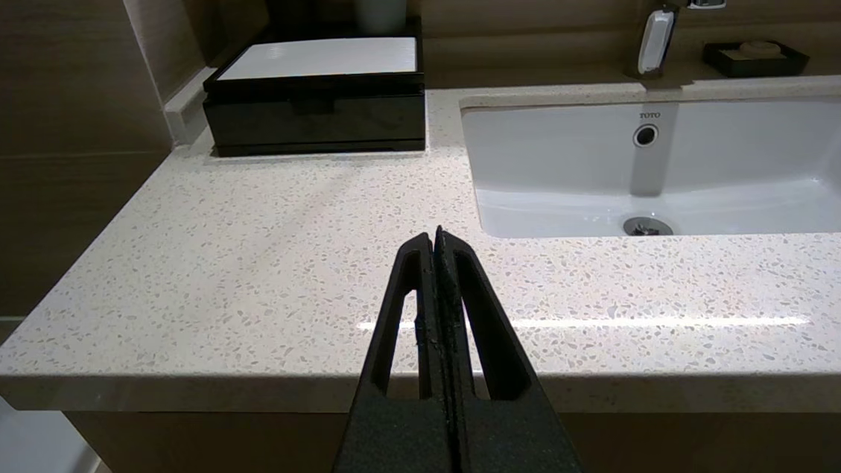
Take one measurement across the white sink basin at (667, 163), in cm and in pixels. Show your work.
Real size ≈ 15.4 cm
Edges: (666, 103), (669, 225)
Size in pixels = √((669 − 666)² + (225 − 103)²) = 122 px
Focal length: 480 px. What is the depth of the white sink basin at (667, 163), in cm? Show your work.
Depth = focal length × real size ÷ size in pixels = 480 × 15.4 ÷ 122 = 60.6 cm
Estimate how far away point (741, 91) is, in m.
0.576
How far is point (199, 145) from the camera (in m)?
0.523
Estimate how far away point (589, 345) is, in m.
0.281
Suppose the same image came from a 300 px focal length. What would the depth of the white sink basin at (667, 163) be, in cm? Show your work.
Depth = focal length × real size ÷ size in pixels = 300 × 15.4 ÷ 122 = 37.9 cm
